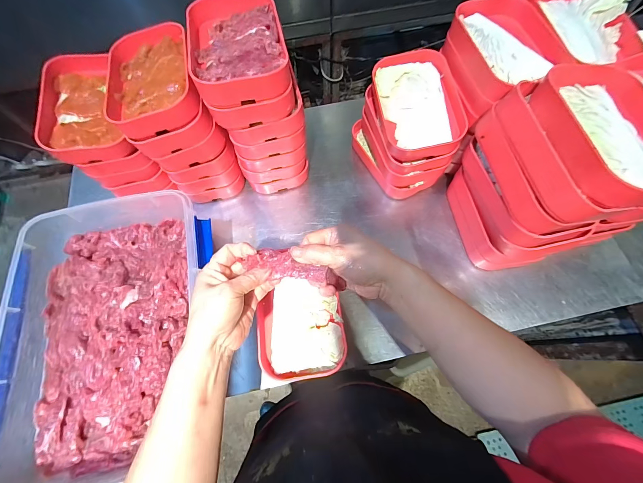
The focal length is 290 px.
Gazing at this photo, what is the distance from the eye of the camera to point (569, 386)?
256 mm

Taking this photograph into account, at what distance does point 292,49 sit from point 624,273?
4.141 ft

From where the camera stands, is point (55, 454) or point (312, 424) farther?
point (55, 454)

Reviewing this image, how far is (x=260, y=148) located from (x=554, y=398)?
0.463 m

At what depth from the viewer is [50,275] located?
0.446 m

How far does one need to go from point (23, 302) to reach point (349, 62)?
130.4 centimetres

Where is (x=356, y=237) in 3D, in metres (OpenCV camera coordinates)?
(0.038, -0.005, 0.313)

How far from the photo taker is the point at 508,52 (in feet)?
1.418

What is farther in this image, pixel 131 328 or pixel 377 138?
pixel 377 138

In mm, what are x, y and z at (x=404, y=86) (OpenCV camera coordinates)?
(142, -266, 492)

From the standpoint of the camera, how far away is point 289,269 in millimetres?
323

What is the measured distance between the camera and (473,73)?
1.433 ft

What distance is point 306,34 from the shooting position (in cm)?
111.3

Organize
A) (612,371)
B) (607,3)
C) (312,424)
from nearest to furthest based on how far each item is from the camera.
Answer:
(312,424) → (607,3) → (612,371)

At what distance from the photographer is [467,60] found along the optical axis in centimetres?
44.2

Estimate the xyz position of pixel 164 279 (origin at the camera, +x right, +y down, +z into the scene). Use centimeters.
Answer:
(-24.3, 5.9, 44.4)

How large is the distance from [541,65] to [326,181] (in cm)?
37.8

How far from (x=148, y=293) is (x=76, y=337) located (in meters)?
0.105

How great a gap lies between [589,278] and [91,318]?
812 millimetres

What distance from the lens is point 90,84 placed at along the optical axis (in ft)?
1.554

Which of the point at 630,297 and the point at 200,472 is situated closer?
the point at 200,472

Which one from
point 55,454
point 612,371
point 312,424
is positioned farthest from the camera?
point 612,371

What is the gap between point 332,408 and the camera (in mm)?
343
